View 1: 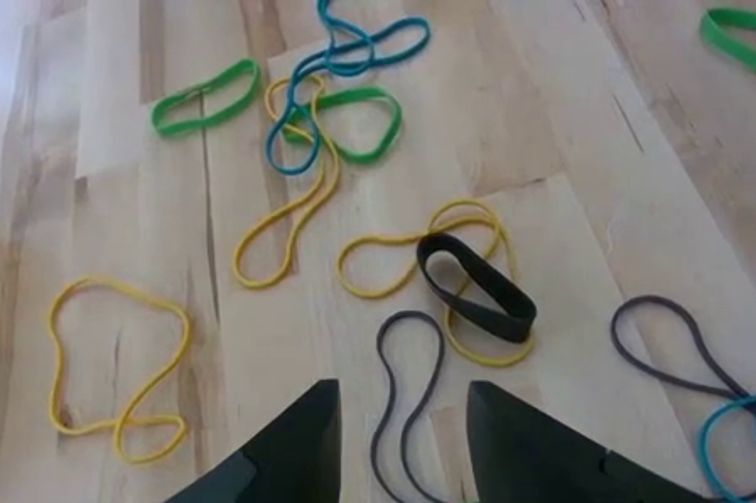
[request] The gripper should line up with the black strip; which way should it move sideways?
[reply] right
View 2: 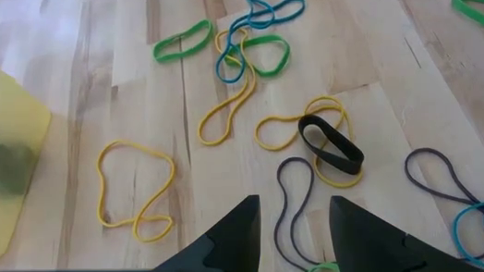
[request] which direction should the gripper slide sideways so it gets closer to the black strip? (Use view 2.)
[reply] right
